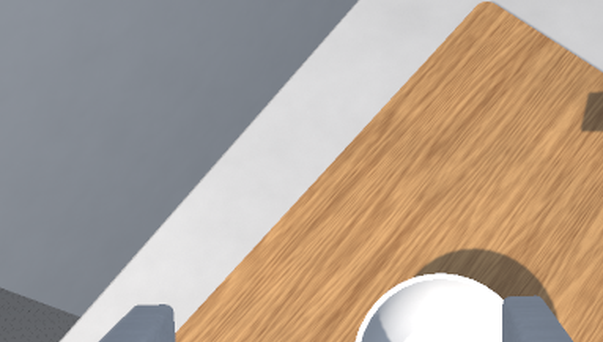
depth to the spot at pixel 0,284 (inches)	35
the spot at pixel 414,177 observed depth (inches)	17
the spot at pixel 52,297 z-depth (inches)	40
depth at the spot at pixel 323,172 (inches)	17
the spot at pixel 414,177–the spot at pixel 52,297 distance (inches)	29
